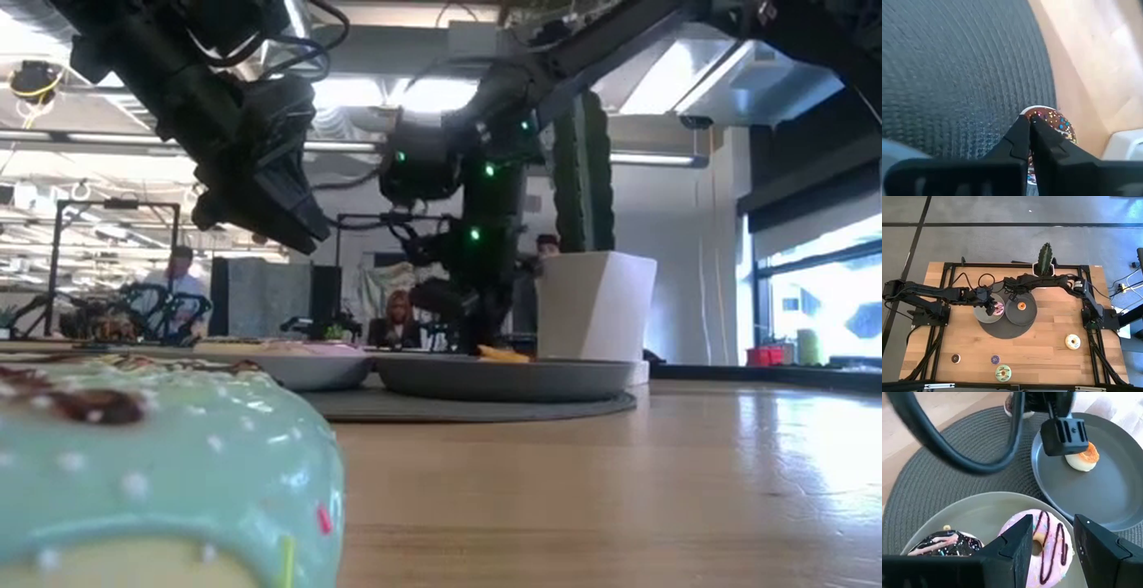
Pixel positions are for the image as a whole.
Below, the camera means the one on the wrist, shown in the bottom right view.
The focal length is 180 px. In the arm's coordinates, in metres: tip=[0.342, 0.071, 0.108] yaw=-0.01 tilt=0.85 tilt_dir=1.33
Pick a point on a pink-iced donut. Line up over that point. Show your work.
Pink-iced donut: at (1045, 550)
Going straight down, the gripper lands at: (1018, 550)
Error right in the image ≈ 0.025 m
Error up in the image ≈ -0.003 m
Image right, in the arm's axes = (cos(yaw), sin(yaw)) = (cos(-0.01), sin(-0.01)) = (1.000, -0.010)
Image up, in the arm's axes = (-sin(yaw), cos(yaw)) = (0.010, 1.000)
Move = error right × image right + error up × image up = 0.025 × (1.000, -0.010) + (-0.003) × (0.010, 1.000) = (0.025, -0.003) m
Goal = tip + move = (0.342, 0.071) + (0.025, -0.003) = (0.367, 0.068) m
Length of the move = √(0.025² + (-0.003)²) = 0.025 m
Lined up before the move (within 0.02 m)? 0.025 ≥ 0.02, so no
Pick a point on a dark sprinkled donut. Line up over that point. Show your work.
Dark sprinkled donut: at (940, 544)
Going straight down, the gripper lands at: (1018, 550)
Error right in the image ≈ -0.079 m
Error up in the image ≈ -0.002 m
Image right, in the arm's axes = (cos(yaw), sin(yaw)) = (cos(-0.01), sin(-0.01)) = (1.000, -0.010)
Image up, in the arm's axes = (-sin(yaw), cos(yaw)) = (0.010, 1.000)
Move = error right × image right + error up × image up = -0.079 × (1.000, -0.010) + (-0.002) × (0.010, 1.000) = (-0.079, -0.001) m
Goal = tip + move = (0.342, 0.071) + (-0.079, -0.001) = (0.263, 0.070) m
Length of the move = √((-0.079)² + (-0.001)²) = 0.079 m
Lined up before the move (within 0.02 m)? 0.079 ≥ 0.02, so no
